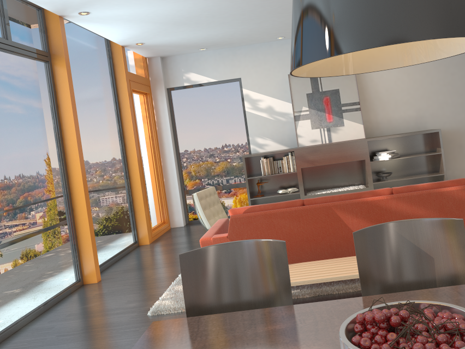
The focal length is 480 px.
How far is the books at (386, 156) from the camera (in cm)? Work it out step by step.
Endpoints: (373, 157), (399, 156)
Physical span ≈ 43.7 cm
Apparent span = √((399 − 373)² + (157 − 156)²) = 26 px
Distance = focal length × physical span / apparent span = 480 × 43.7 / 26 = 806.8 cm
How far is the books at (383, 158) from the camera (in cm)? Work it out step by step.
Endpoints: (373, 159), (399, 156)
Physical span ≈ 46.5 cm
Apparent span = √((399 − 373)² + (159 − 156)²) = 26 px
Distance = focal length × physical span / apparent span = 480 × 46.5 / 26 = 858.5 cm
